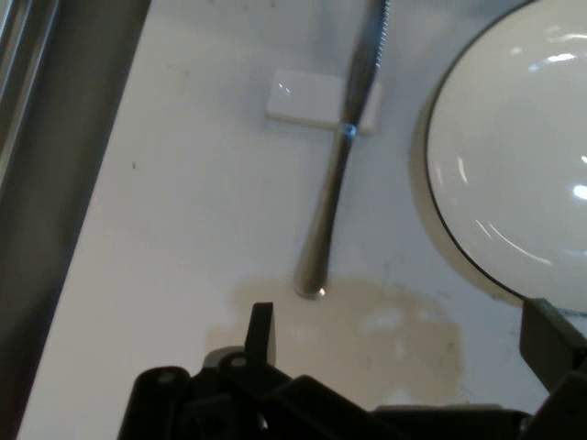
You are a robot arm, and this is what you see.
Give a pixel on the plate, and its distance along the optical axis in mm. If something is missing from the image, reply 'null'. [515, 156], 344 millimetres
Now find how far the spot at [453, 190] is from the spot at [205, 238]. About 172 millimetres.
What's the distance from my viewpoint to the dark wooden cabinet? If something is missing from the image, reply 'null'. null
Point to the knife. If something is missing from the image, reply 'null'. [343, 147]
